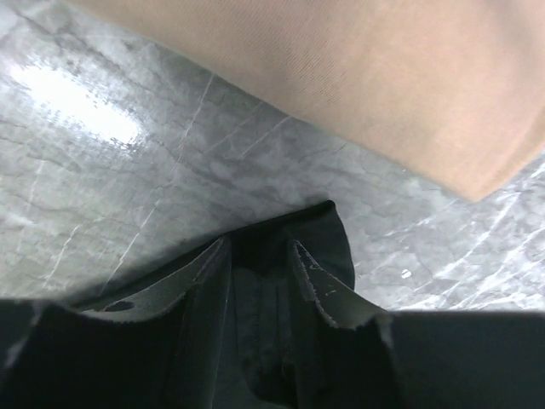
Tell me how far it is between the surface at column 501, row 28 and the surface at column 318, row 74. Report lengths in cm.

around 6.2 centimetres

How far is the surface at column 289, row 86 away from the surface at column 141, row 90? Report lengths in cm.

around 5.5 centimetres

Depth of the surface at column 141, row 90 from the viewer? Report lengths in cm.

around 11.7 centimetres

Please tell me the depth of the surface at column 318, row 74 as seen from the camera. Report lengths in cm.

around 9.3 centimetres

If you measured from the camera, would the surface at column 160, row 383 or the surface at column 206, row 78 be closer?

the surface at column 160, row 383

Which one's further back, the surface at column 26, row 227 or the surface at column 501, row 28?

the surface at column 26, row 227

